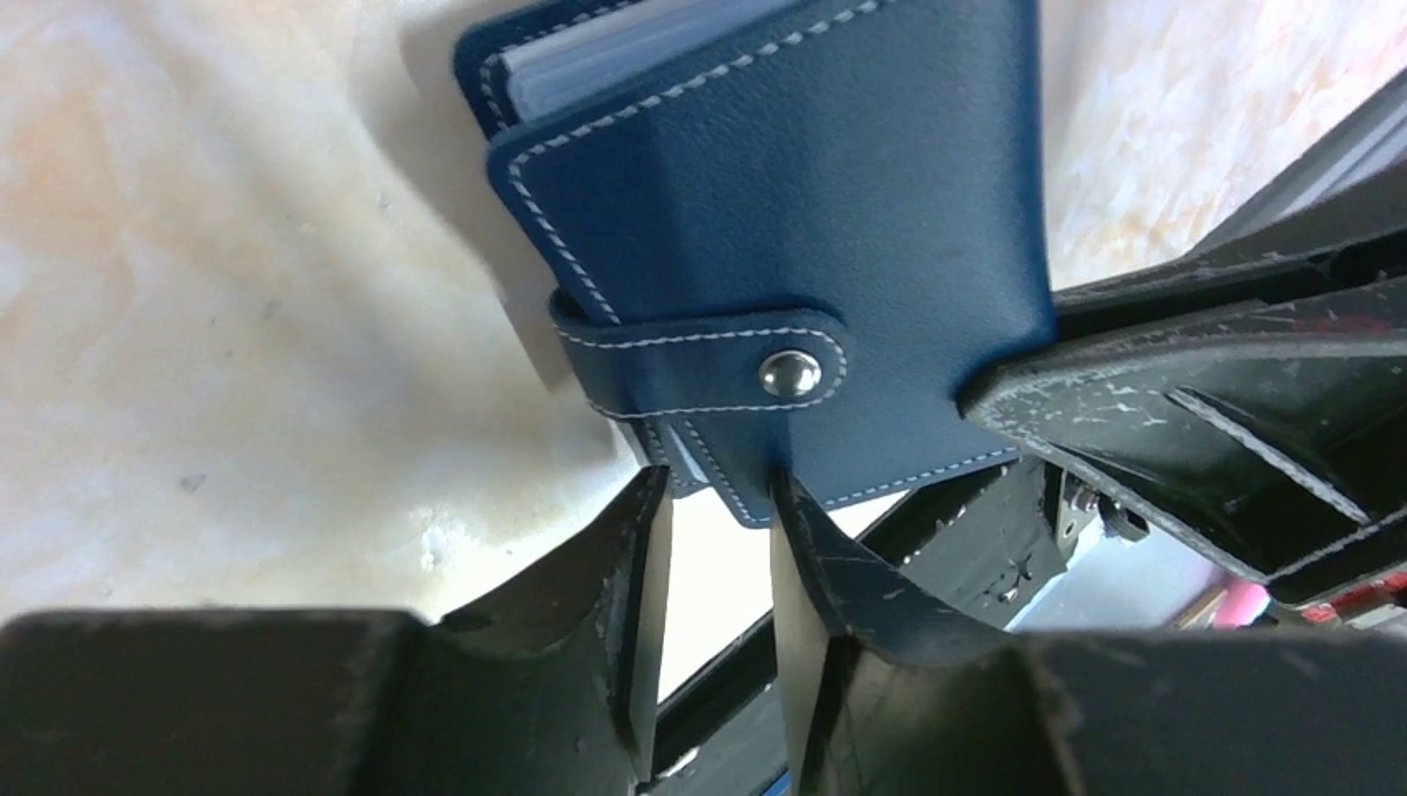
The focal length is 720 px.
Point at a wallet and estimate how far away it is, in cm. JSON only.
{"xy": [774, 199], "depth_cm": 10.3}
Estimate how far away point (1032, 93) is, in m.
0.10
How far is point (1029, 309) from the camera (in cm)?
12.4
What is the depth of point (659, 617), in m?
0.13
